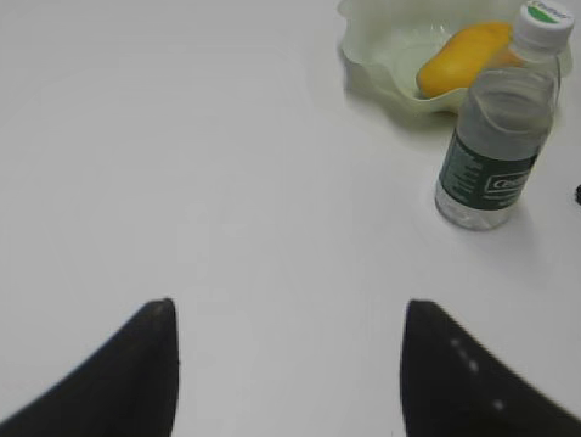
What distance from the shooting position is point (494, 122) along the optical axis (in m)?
0.381

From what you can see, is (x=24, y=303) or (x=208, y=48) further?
(x=208, y=48)

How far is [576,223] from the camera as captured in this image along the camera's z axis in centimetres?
46.6

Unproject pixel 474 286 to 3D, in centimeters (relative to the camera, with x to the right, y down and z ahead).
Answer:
(12.7, 4.7, 42.3)

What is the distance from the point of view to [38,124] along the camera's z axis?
0.504 meters

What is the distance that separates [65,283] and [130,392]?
34.3 centimetres

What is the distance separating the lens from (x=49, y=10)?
61.8 cm

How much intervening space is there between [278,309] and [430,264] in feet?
0.379

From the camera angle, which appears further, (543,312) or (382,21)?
(382,21)

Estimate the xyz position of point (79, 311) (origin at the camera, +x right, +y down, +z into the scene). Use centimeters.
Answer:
(-13.8, 6.0, 39.4)

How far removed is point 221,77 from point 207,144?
3.64 inches

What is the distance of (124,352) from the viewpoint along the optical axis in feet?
0.313

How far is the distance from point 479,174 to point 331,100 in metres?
0.181

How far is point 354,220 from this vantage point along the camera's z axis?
455 mm

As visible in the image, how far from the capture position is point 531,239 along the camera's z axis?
1.487ft

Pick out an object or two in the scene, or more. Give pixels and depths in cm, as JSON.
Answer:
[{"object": "bottle", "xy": [500, 118], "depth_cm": 37.8}]

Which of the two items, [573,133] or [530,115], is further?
[573,133]

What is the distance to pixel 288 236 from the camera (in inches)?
17.38
